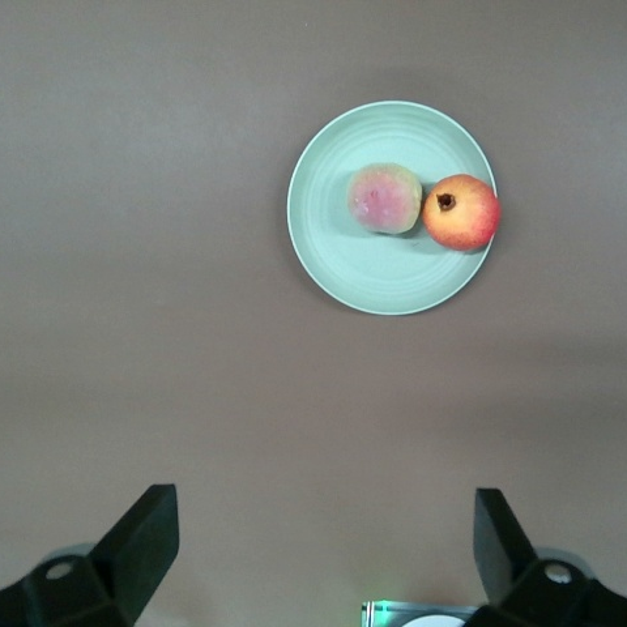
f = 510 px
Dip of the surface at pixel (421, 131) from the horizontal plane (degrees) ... 13°
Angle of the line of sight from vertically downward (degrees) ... 14°
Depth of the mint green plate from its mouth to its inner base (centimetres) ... 1.4 centimeters
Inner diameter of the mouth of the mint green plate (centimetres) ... 21.0 centimeters
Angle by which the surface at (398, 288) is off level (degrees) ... 13°
